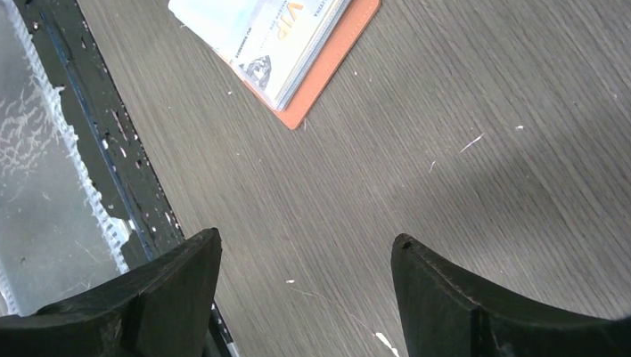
Query: In this picture, how far from the camera is pixel column 274, row 306? (Unit: inches)
Result: Roughly 12.4 inches.
Query: Pixel column 293, row 63 vs pixel column 550, row 190, which is nearer the lens?
Result: Pixel column 550, row 190.
Query: Could you check if pixel column 62, row 147 is closer to the camera than 35 inches? Yes or no?
Result: Yes.
Query: How far is pixel column 495, row 21 from me, looking through this camera? (Unit: inches)
Result: Roughly 8.1 inches.
Query: Depth of pixel column 421, row 296 from the viewer? (Unit: inches)
Result: Roughly 4.4 inches.
Query: Pixel column 495, row 21 from pixel column 421, row 296, distance? (Unit: inches)
Result: Roughly 6.5 inches.
Query: Find the real distance, not the image one, between pixel column 274, row 306 and pixel column 550, row 190. (Unit: inches)
Result: Roughly 8.6 inches.
